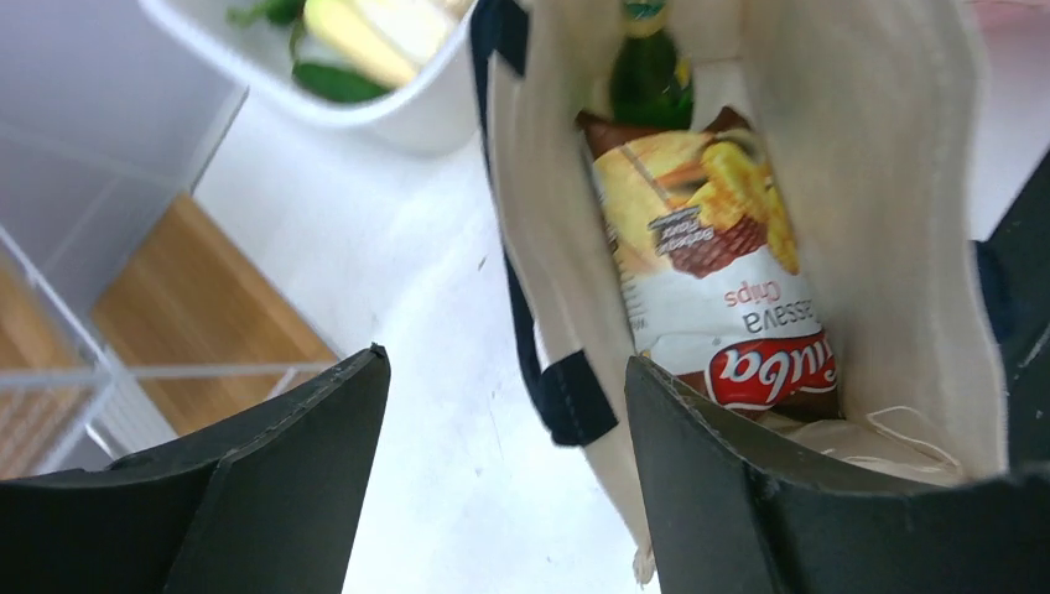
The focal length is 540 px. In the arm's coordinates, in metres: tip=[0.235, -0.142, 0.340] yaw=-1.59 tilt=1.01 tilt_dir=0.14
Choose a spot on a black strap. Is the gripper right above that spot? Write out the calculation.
Black strap: at (562, 396)
Spot straight below the gripper: (563, 364)
Offset right in the image ≈ -0.001 m
Offset up in the image ≈ -0.014 m
Image right, in the arm's axes = (cos(yaw), sin(yaw)) = (cos(-1.59), sin(-1.59)) = (-0.019, -1.000)
Image up, in the arm's axes = (-sin(yaw), cos(yaw)) = (1.000, -0.019)
Move = offset right × image right + offset up × image up = -0.001 × (-0.019, -1.000) + (-0.014) × (1.000, -0.019) = (-0.014, 0.001) m
Goal = tip + move = (0.235, -0.142) + (-0.014, 0.001) = (0.221, -0.141) m
Length of the move = √((-0.014)² + 0.001²) = 0.014 m
Lined up (within 0.02 m)? 0.014 < 0.02, so yes
